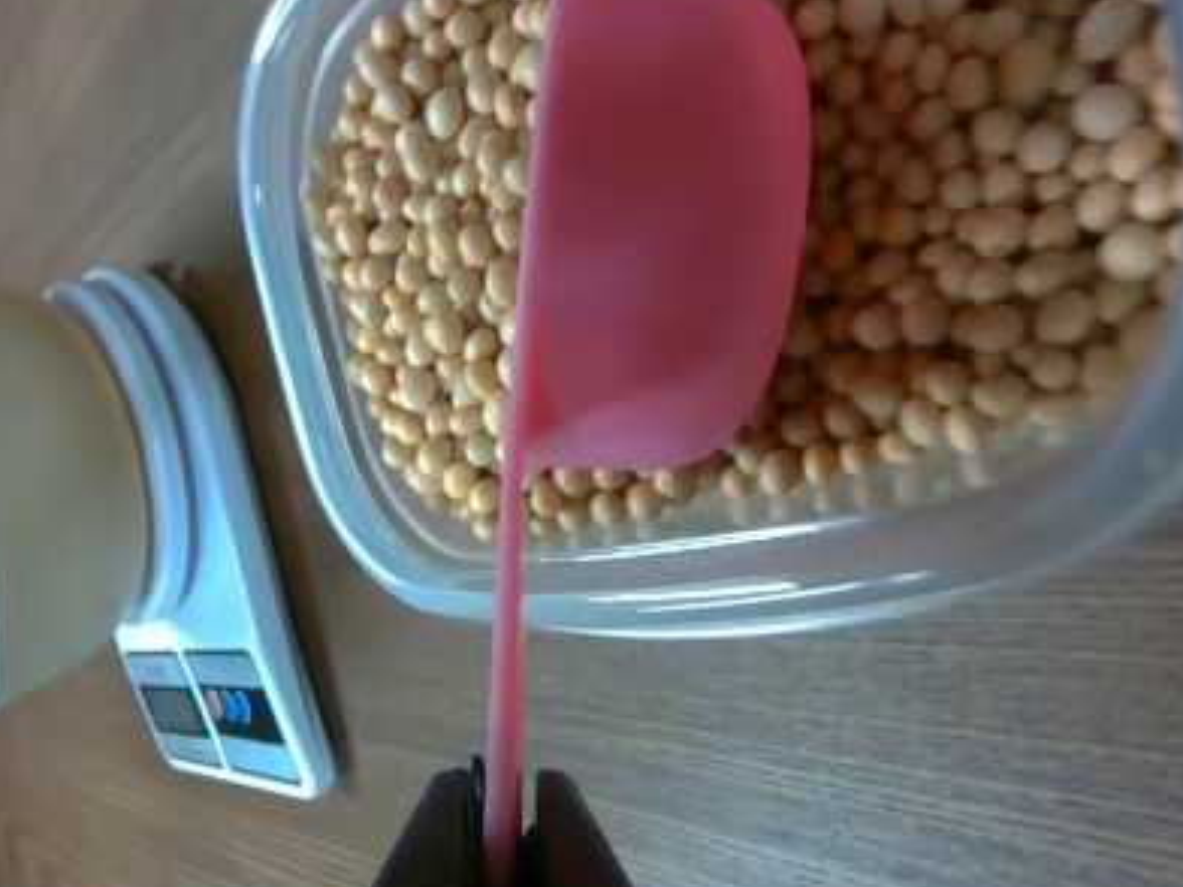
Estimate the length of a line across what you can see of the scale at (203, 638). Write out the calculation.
True size ~ 21.3 cm
Opposite edges: (104, 270), (249, 784)
Size in pixels = sqrt((249 - 104)**2 + (784 - 270)**2) = 534 px
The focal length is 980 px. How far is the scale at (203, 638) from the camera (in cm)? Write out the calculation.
Distance from the camera = focal length * true size / size in pixels = 980 * 21.3 / 534 = 39.1 cm
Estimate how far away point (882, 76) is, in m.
0.13
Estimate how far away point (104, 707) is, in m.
0.58
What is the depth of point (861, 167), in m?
0.14
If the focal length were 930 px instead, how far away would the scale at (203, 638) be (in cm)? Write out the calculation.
Distance from the camera = focal length * true size / size in pixels = 930 * 21.3 / 534 = 37.1 cm
